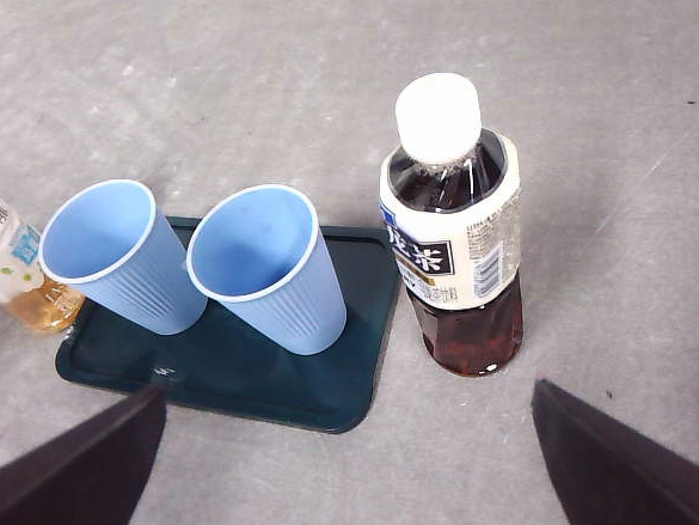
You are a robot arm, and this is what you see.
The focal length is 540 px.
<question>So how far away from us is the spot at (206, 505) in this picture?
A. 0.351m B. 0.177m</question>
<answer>A</answer>
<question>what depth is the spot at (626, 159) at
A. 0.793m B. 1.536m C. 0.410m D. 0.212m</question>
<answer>C</answer>
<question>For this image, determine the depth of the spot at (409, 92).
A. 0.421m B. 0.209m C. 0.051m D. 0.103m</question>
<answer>B</answer>
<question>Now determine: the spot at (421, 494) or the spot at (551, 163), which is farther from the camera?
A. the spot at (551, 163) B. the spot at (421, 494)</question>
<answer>A</answer>
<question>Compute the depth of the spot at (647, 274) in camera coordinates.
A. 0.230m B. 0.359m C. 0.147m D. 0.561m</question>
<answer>B</answer>
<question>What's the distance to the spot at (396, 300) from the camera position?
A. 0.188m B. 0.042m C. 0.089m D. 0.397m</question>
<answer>D</answer>
